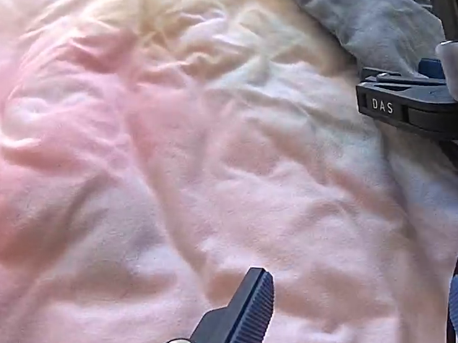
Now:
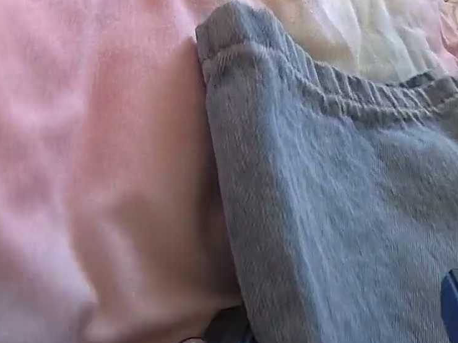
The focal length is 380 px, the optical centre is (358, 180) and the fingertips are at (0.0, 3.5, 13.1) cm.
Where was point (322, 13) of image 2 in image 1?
[227, 44]
